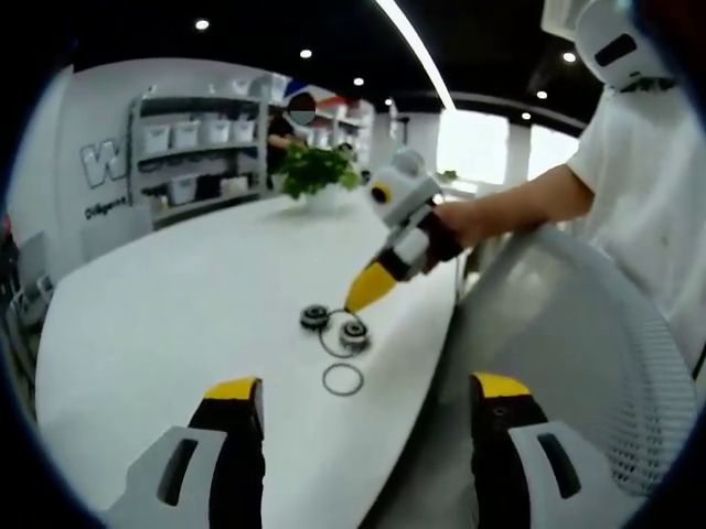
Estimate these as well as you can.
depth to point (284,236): 663 mm
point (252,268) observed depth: 466 mm
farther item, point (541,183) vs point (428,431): Point (541,183)
